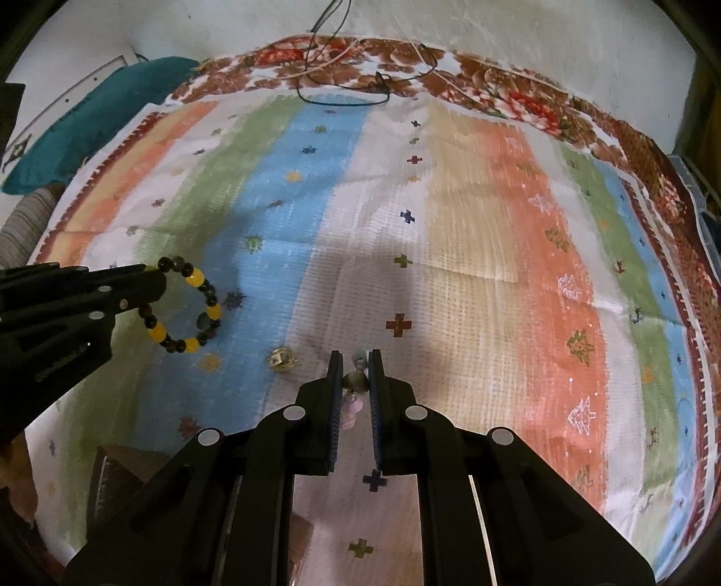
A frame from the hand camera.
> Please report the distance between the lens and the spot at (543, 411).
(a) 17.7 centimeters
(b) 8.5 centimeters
(a)
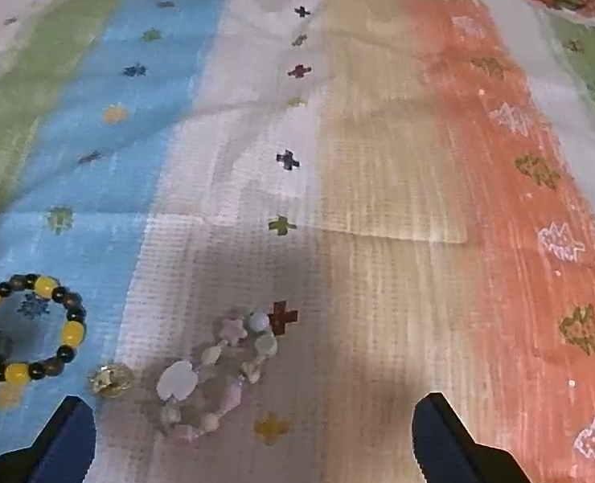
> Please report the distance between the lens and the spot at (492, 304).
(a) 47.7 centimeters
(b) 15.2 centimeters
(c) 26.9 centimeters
(c)
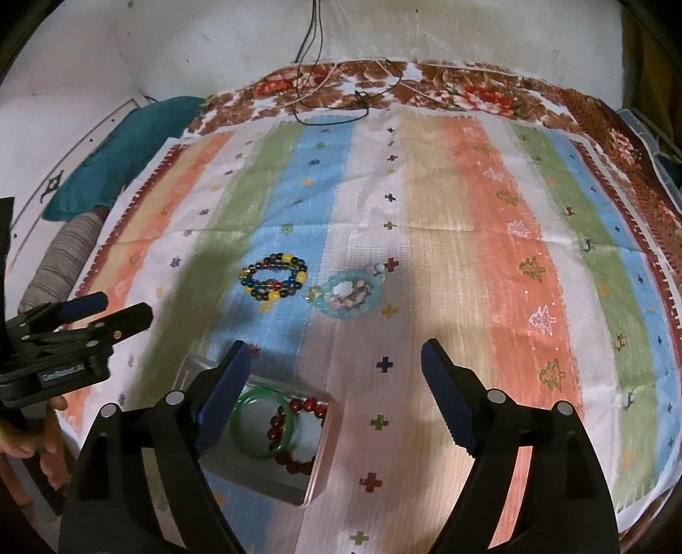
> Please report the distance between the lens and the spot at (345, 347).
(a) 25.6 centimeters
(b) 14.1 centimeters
(a)
